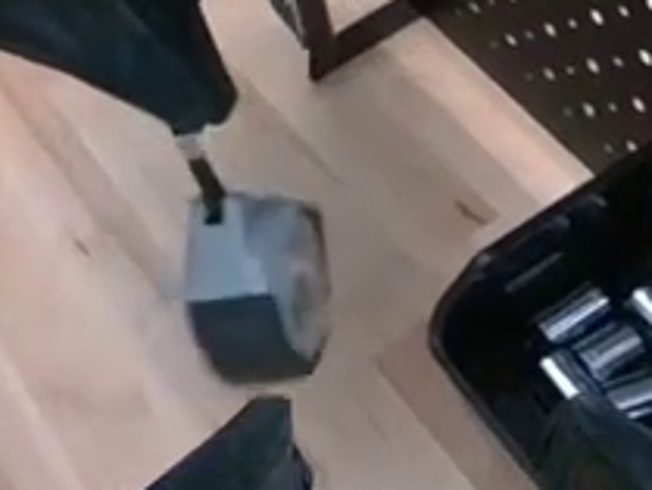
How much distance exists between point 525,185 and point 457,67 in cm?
8.1

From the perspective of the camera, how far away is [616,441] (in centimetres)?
9.1

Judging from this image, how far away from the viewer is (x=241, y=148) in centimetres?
51.6

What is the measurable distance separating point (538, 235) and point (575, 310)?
33 millimetres

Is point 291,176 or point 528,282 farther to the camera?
point 291,176

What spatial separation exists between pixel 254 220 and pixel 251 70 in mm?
281

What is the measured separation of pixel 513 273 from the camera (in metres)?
0.341

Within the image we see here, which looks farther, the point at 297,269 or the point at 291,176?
the point at 291,176

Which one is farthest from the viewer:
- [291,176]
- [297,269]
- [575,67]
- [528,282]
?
[291,176]

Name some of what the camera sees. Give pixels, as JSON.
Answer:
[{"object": "thin shank", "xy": [204, 185]}]

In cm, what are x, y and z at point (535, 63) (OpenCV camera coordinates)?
(9.3, -8.1, 45.1)

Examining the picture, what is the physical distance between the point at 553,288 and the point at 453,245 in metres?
0.112

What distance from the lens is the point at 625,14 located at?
0.365m

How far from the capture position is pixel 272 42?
55.0 centimetres

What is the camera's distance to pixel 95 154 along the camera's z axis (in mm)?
535

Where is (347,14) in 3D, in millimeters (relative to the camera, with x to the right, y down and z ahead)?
(12, -125, 550)

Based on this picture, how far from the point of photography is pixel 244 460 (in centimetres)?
8.6

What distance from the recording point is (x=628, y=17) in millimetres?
364
